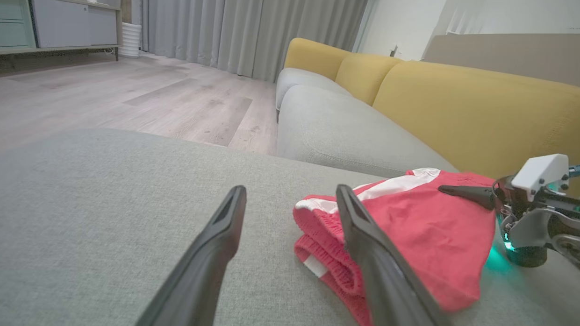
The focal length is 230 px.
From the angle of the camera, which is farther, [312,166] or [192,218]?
[312,166]

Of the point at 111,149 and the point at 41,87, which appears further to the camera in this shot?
the point at 41,87

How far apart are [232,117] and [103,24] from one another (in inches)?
62.97

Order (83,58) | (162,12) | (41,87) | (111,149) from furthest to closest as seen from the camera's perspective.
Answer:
1. (162,12)
2. (83,58)
3. (41,87)
4. (111,149)

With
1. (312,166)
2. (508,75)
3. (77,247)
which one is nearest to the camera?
(77,247)

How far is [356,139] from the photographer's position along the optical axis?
67.7cm

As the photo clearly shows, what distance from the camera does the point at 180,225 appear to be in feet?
0.691

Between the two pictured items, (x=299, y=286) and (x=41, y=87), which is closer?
(x=299, y=286)

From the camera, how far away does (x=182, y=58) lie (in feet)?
10.886

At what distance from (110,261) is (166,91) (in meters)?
1.965

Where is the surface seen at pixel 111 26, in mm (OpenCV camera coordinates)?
(-1689, -1298, 2135)

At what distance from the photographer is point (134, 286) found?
0.154m

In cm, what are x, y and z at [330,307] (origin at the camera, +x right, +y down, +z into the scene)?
(3.2, 11.4, 17.3)

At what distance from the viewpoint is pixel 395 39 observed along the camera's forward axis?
7.028 ft

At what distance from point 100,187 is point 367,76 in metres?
1.855

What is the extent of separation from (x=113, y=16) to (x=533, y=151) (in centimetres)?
310.4

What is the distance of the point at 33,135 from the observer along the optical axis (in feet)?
2.910

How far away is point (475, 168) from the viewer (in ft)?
2.394

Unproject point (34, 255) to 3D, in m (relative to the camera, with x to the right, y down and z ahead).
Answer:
(-0.190, 0.068, 0.156)

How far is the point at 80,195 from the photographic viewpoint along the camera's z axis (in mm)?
218

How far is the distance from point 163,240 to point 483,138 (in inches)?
36.60

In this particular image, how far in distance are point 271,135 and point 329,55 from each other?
152.8 cm

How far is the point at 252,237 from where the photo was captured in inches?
8.57
